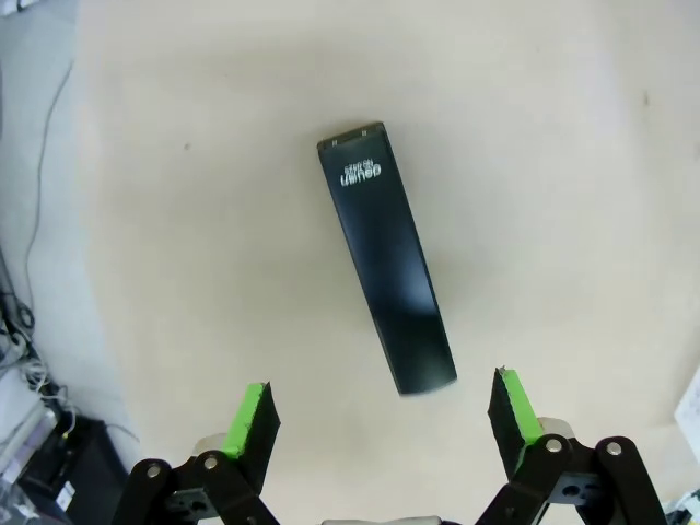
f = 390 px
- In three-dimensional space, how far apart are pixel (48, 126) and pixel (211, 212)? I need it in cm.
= 125.6
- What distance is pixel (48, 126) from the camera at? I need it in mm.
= 918
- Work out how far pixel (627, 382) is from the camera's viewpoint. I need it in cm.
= 25.7
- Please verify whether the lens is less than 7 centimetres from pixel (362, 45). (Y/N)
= N
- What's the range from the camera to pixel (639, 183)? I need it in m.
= 0.193
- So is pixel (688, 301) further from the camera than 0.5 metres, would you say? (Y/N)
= N
